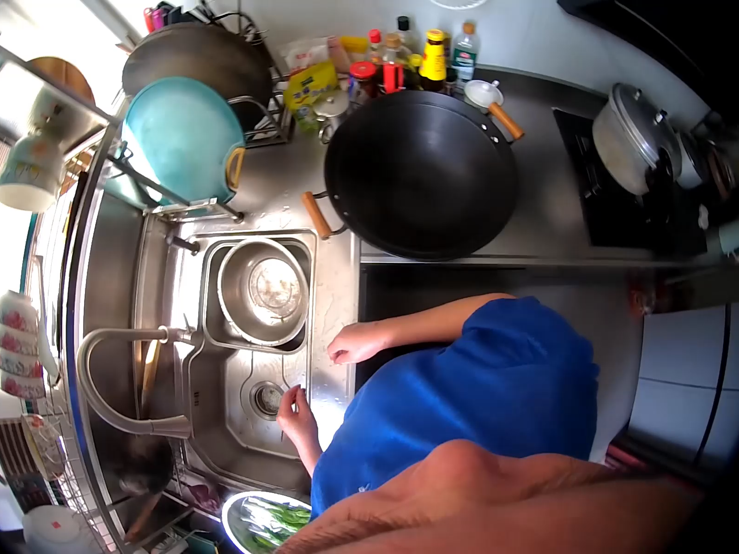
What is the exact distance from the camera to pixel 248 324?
71.6 cm

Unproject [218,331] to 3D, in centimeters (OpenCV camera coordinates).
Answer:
(-42.2, 16.3, 71.4)

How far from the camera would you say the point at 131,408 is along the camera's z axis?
0.49 m

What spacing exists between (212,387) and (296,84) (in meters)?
0.90

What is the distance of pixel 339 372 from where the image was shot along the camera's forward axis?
0.61m

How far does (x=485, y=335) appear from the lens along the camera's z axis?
268 mm

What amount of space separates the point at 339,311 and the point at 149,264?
0.54 metres

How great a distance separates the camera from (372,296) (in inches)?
27.52

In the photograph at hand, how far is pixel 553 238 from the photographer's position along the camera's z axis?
73.0 cm

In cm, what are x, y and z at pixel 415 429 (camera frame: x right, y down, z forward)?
(4.5, 14.1, 23.2)

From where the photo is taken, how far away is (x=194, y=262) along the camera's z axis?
27.31 inches

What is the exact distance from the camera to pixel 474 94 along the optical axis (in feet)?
1.91

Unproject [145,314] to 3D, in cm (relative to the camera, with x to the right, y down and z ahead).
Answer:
(-60.1, 11.5, 59.0)

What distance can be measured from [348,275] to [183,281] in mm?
485

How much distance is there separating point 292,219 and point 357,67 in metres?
0.43

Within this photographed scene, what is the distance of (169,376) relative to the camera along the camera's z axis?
617mm
